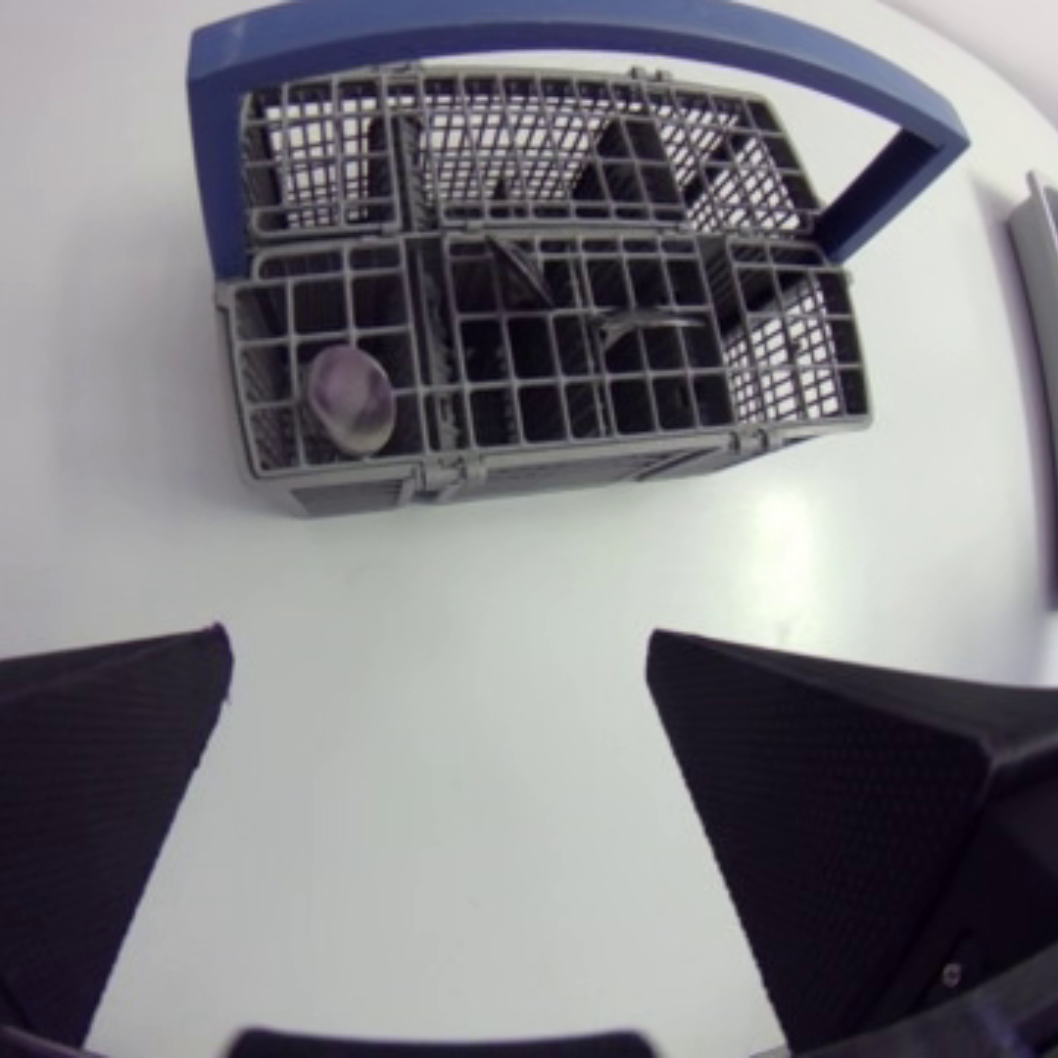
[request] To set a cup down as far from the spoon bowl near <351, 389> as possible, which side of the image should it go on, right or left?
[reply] right
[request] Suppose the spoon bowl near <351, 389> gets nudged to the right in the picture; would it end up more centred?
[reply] yes
